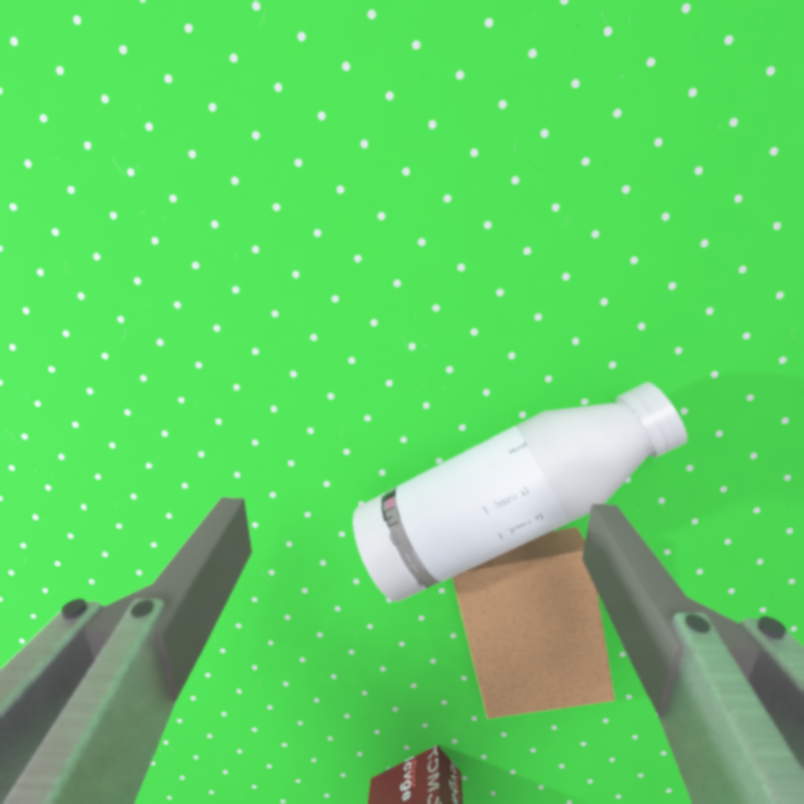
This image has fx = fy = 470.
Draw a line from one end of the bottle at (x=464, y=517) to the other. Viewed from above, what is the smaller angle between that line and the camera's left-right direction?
30 degrees
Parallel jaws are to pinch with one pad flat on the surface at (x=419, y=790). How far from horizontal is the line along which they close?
0 degrees
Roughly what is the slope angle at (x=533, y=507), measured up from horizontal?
1 degree
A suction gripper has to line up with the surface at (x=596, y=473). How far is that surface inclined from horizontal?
21 degrees
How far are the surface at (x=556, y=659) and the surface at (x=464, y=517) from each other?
11 centimetres
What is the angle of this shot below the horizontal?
75 degrees
